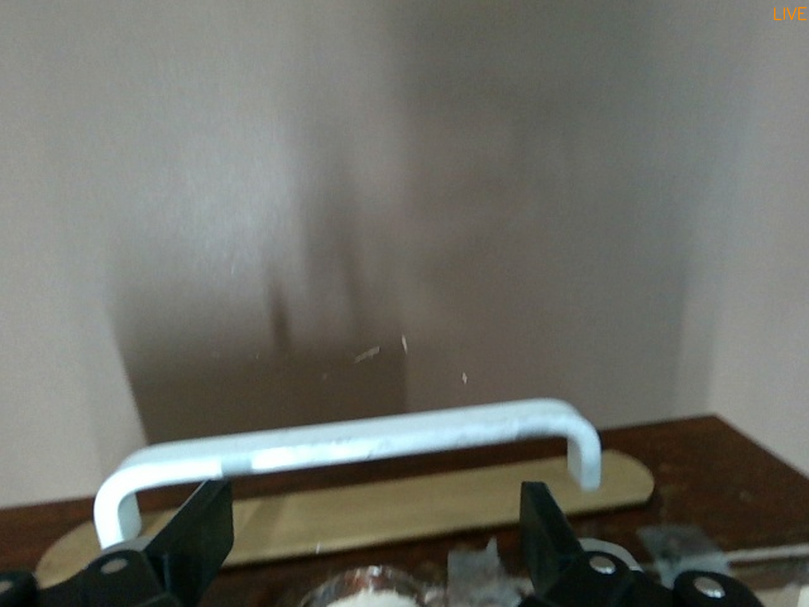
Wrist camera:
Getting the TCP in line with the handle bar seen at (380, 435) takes 0.1cm to the right and 2.1cm up.
